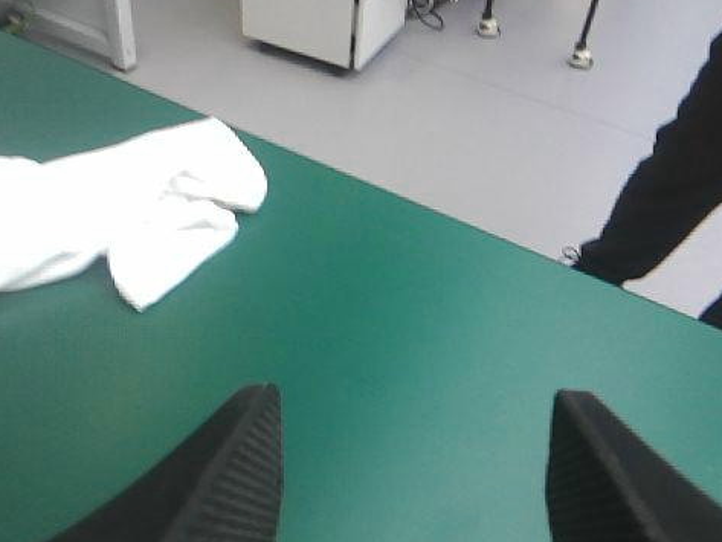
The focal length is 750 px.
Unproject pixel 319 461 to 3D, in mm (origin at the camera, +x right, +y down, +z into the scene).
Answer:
(-26, 123, 495)

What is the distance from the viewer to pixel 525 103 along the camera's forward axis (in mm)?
2360

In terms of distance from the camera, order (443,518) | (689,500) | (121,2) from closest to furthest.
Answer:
1. (689,500)
2. (443,518)
3. (121,2)

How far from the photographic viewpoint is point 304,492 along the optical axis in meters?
0.479

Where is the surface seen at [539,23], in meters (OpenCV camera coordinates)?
(0.675, -0.936, 2.794)

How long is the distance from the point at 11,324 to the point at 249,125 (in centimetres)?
162.5

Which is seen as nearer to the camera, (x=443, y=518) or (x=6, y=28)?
(x=443, y=518)

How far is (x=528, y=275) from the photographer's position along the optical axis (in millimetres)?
634

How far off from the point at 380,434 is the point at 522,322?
0.156m

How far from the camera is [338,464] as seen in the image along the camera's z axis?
494 millimetres

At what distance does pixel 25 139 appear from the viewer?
715 millimetres

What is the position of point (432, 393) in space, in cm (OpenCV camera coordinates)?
(5.1, 8.7, 54.1)

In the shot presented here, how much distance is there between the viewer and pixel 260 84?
7.493 ft

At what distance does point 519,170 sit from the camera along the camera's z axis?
6.874 ft

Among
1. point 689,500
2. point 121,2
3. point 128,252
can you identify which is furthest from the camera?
point 121,2

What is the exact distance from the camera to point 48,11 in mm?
2304

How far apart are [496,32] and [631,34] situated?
1.777 feet

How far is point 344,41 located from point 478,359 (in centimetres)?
185.6

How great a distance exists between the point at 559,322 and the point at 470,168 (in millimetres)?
1520

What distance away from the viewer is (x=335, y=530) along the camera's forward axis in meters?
0.462

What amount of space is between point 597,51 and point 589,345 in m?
2.362

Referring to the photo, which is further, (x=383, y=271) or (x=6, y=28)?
(x=6, y=28)

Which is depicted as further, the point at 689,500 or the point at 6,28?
the point at 6,28
